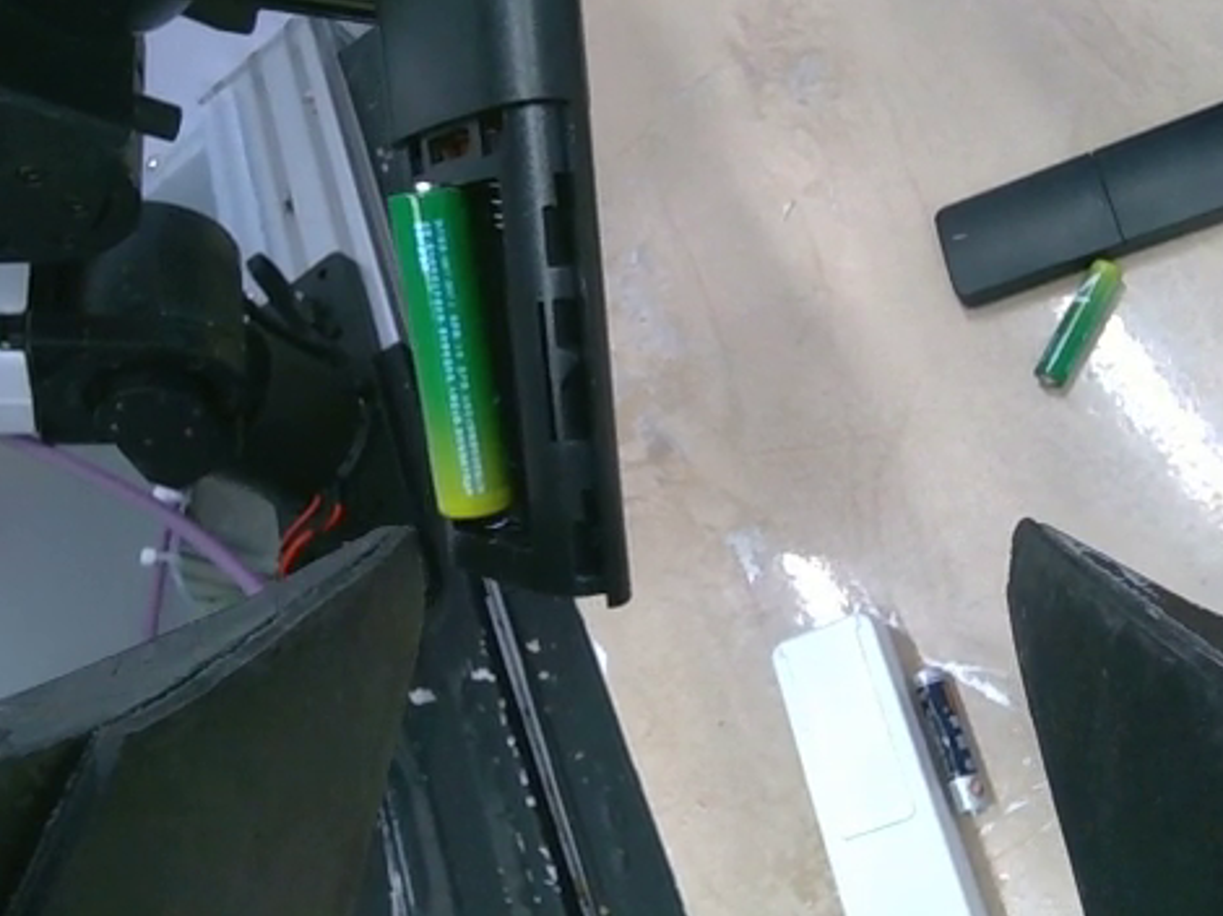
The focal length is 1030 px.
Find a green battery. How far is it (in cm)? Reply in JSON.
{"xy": [430, 217], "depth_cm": 12.9}
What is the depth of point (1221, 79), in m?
0.342
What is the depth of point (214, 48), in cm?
60.1
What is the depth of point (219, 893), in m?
0.089
